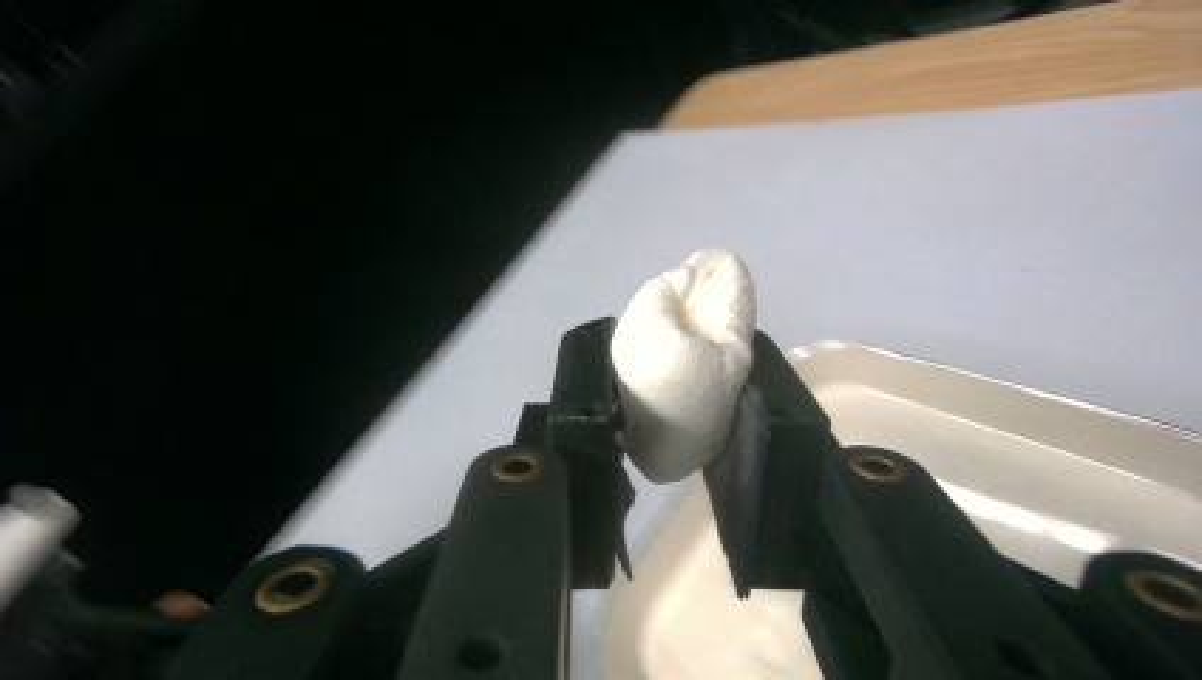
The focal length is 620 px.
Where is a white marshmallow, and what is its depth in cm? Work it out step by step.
Position in the image: (687, 321)
Edge pixels: (613, 365), (749, 365)
Size in the image = 749 − 613 = 136 px
Actual size ≈ 2.0 cm
Depth = focal length × actual size / size in the image = 620 × 2.0 / 136 = 9.1 cm
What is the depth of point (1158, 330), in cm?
18.8
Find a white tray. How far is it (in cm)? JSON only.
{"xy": [1070, 474], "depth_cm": 17.6}
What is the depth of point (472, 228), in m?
0.866
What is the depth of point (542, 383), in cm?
37.0
